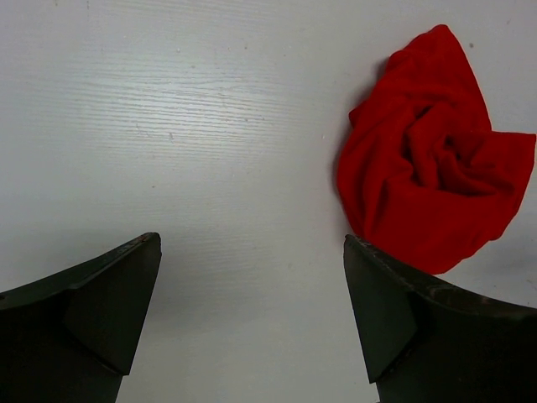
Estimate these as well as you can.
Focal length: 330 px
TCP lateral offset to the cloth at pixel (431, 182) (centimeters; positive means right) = 17.9
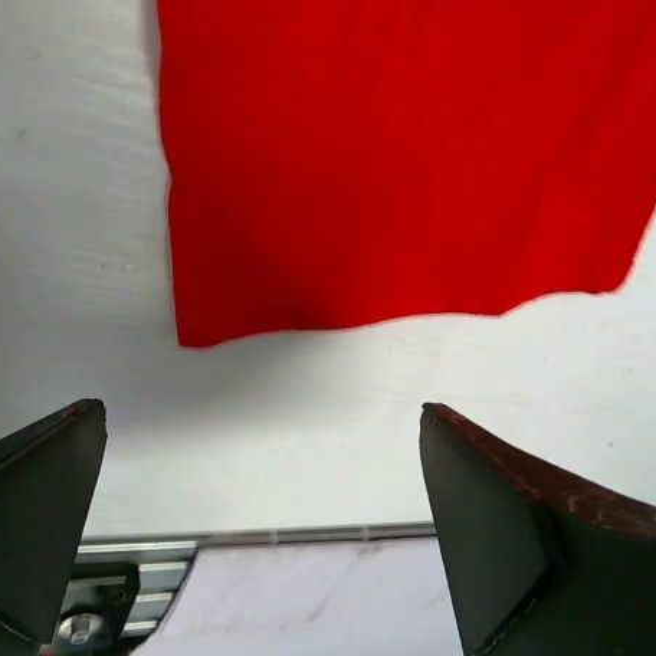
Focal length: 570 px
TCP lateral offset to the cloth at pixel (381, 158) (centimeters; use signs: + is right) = 3.3
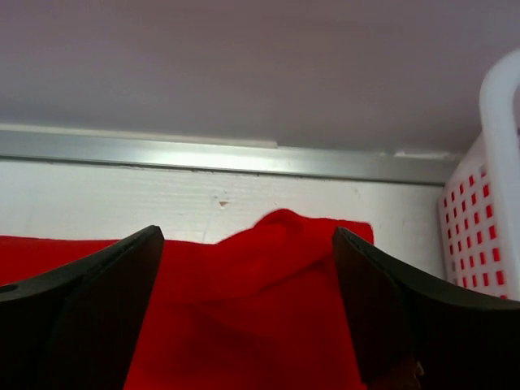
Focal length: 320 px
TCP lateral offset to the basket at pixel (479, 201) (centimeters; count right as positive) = 12.3
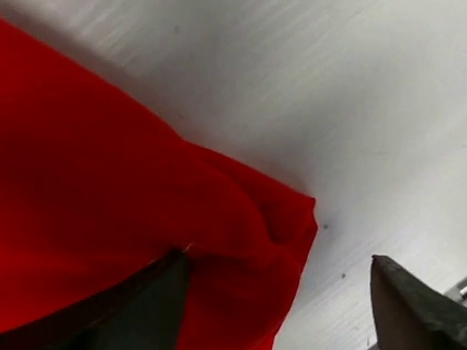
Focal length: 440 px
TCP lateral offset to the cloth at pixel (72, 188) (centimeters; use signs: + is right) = -5.7
